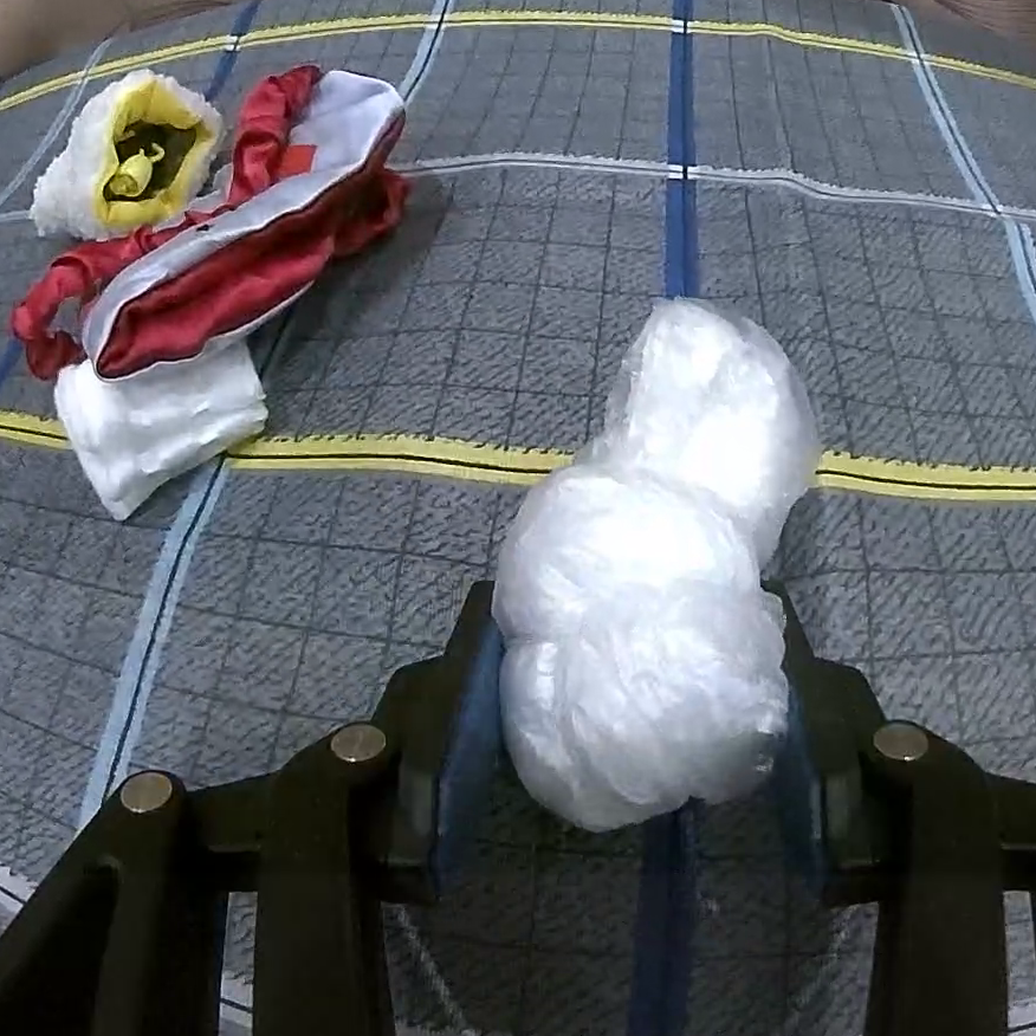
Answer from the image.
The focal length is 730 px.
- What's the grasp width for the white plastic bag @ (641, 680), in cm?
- It's about 3.5 cm across.
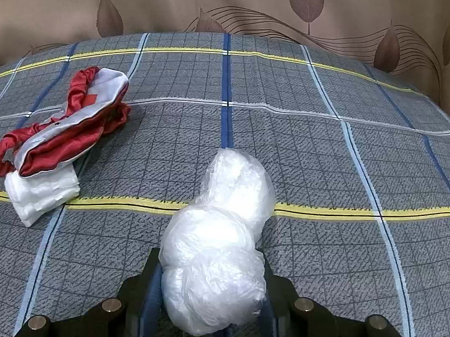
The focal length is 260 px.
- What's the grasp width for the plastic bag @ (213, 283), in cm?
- It's about 3.7 cm across.
